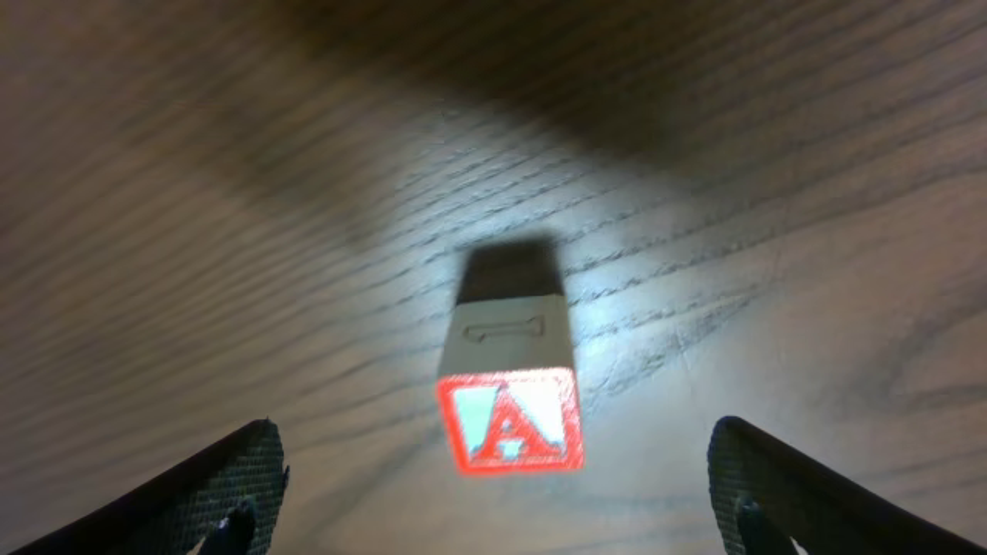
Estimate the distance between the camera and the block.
106 mm
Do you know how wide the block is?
29 mm
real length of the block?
41 mm
